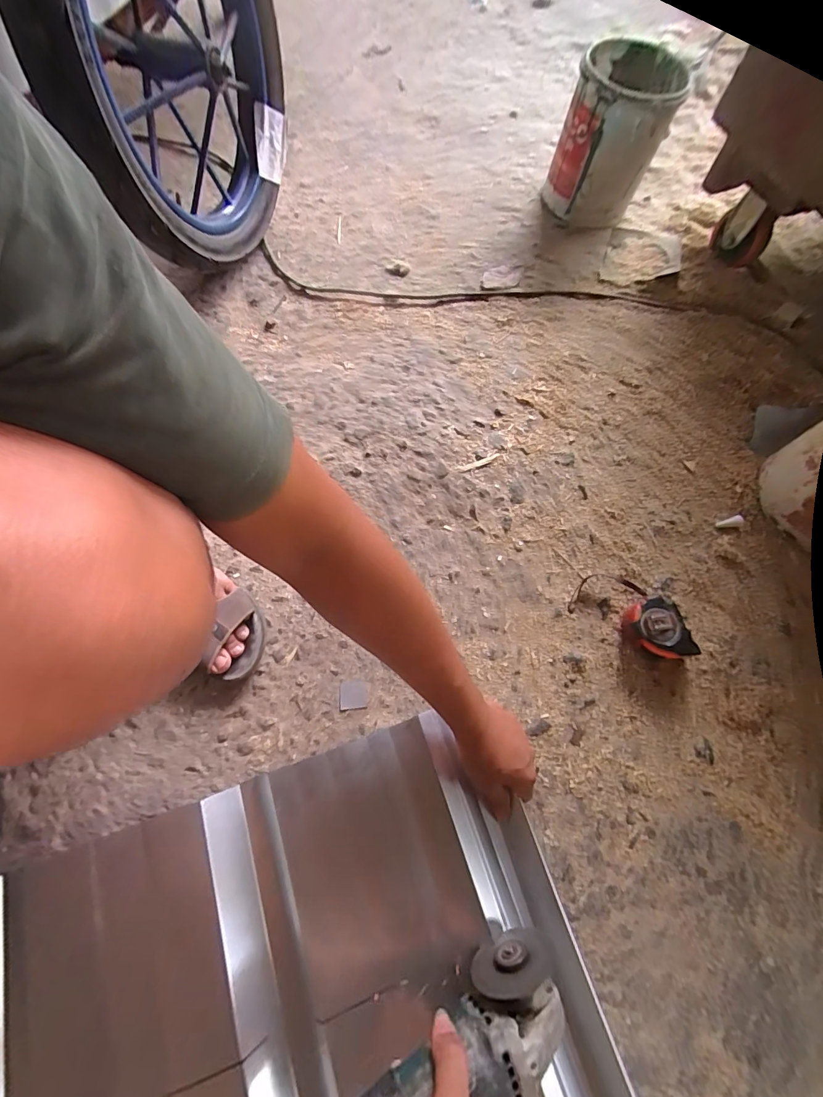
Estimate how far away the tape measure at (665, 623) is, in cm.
52.3
